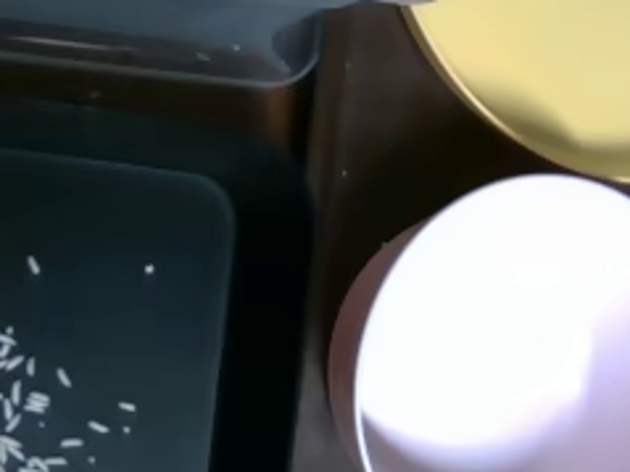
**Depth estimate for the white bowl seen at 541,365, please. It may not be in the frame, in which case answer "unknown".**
0.304 meters

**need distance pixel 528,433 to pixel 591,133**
0.106 meters

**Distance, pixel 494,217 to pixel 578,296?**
0.051 meters

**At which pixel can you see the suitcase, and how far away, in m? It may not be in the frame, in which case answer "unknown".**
unknown

